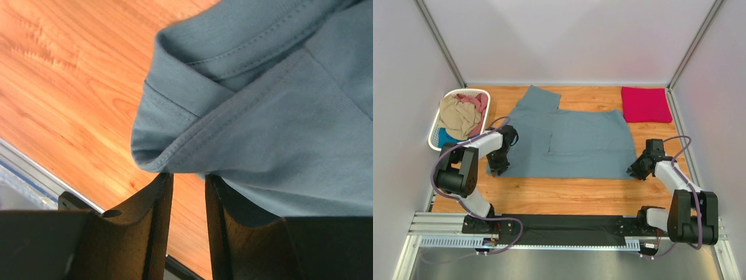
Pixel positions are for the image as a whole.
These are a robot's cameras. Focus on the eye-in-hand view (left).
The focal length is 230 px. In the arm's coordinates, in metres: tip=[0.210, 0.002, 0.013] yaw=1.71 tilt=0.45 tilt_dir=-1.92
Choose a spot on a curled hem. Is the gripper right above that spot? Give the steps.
Curled hem: at (175, 149)
Going straight down, the gripper lands at: (193, 165)
Offset right in the picture ~ -0.006 m
Offset up in the picture ~ 0.024 m
Picture right, in the arm's axes = (cos(yaw), sin(yaw)) = (cos(1.71), sin(1.71)) = (-0.139, 0.990)
Picture up, in the arm's axes = (-sin(yaw), cos(yaw)) = (-0.990, -0.139)
Move = offset right * picture right + offset up * picture up = -0.006 * (-0.139, 0.990) + 0.024 * (-0.990, -0.139) = (-0.023, -0.009) m
Goal = tip + move = (0.210, 0.002) + (-0.023, -0.009) = (0.187, -0.007) m
Length of the move = sqrt((-0.023)**2 + (-0.009)**2) = 0.025 m
Lined up (within 0.02 m)? 0.025 >= 0.02, so no
